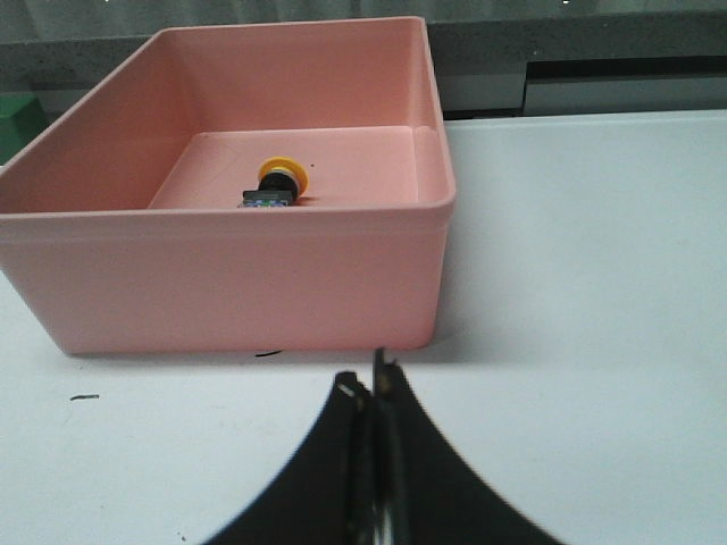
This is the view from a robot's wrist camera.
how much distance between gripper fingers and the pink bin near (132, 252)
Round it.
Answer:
0.20m.
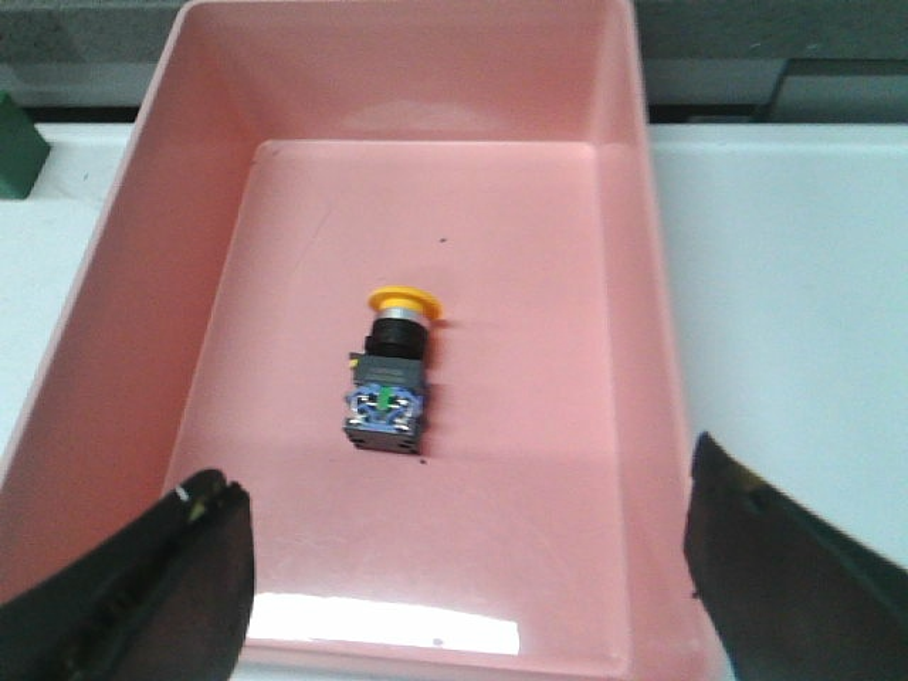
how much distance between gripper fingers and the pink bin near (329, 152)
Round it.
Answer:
0.37m.
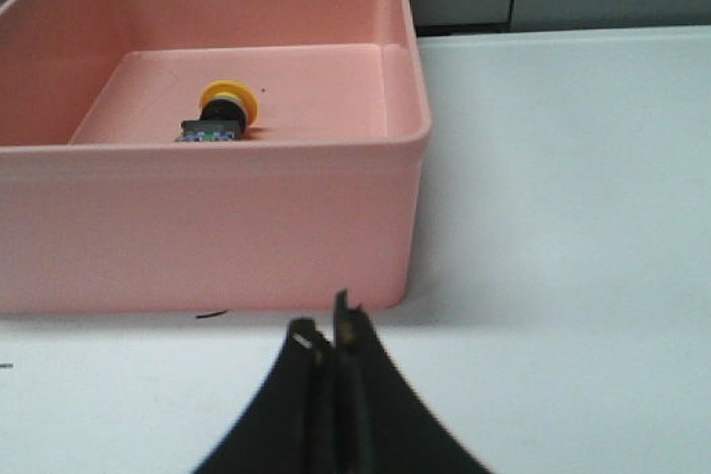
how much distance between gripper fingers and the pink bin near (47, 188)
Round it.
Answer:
0.20m.
